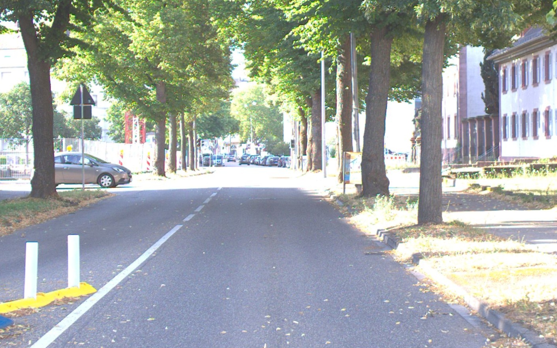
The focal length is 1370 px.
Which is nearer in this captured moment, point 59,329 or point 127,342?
point 127,342

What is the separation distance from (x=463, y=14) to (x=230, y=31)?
57857mm

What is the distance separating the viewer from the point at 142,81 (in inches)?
2931

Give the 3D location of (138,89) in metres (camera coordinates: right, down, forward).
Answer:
(-7.46, -4.49, 73.04)

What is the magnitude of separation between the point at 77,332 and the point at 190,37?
56264mm

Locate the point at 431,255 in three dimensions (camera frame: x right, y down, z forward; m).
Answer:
(2.03, 1.07, 18.26)

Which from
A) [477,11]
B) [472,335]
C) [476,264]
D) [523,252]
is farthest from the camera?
[477,11]

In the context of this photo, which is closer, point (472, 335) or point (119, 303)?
point (472, 335)

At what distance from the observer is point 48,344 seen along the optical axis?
1051 centimetres

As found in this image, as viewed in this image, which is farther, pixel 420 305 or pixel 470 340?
pixel 420 305

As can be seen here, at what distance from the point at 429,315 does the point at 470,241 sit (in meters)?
6.91

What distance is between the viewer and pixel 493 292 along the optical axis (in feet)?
42.9

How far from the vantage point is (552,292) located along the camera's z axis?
12798mm

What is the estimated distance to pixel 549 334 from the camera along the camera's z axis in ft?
34.6

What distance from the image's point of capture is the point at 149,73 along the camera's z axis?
72.6m

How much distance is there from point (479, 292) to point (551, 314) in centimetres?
233

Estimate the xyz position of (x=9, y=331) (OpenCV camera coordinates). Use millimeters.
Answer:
(-2144, 1244, 10961)

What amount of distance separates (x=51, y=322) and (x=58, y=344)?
1.24 meters

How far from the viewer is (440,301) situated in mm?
13859

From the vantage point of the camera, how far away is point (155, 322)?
11961 mm

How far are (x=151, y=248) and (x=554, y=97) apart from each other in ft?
184

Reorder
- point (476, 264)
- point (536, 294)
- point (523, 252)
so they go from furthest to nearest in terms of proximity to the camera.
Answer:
point (523, 252) > point (476, 264) > point (536, 294)

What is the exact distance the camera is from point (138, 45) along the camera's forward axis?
2784 inches
